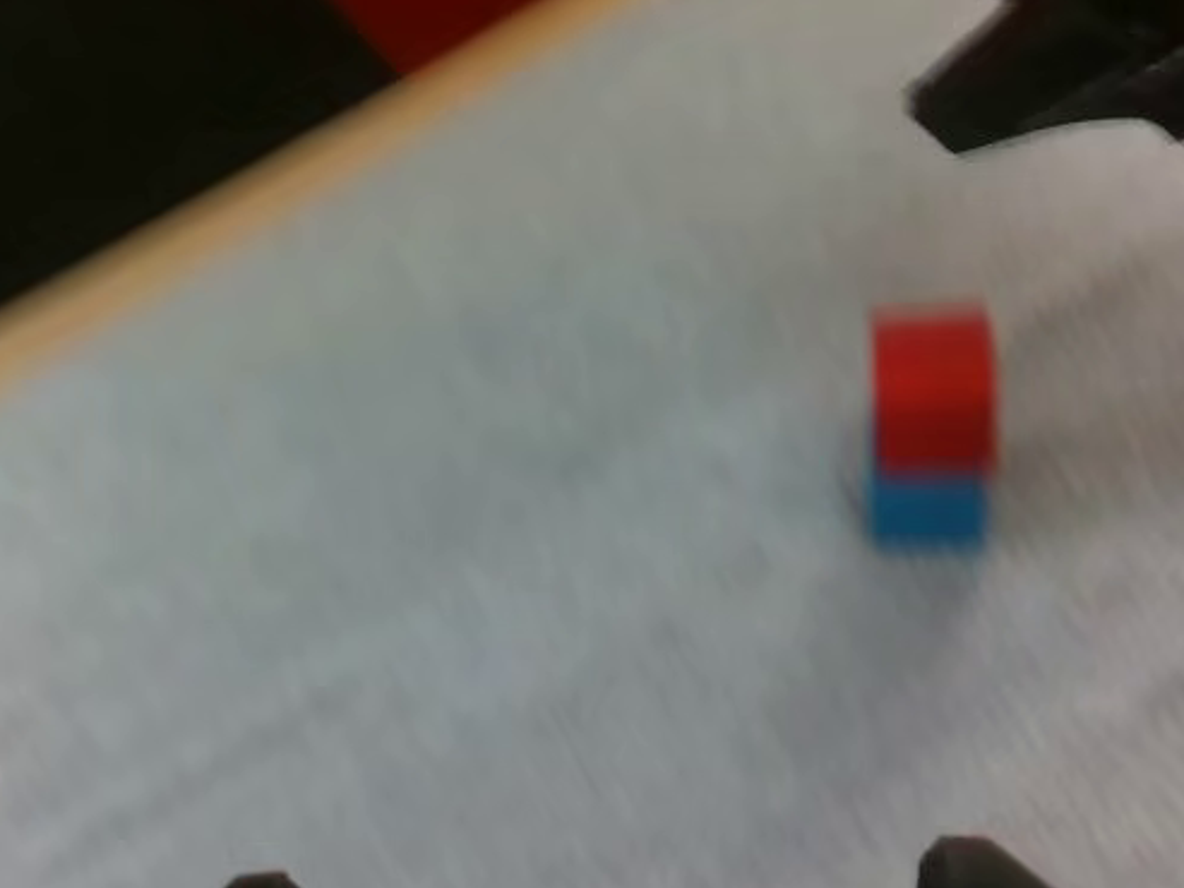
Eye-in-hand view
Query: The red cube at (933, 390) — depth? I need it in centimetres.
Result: 48.8
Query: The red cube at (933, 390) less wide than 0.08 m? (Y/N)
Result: Y
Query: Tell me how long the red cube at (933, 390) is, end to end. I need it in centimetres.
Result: 5.8
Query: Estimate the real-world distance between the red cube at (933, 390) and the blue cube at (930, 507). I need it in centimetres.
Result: 4.9
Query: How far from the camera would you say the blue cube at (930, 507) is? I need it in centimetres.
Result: 51.7
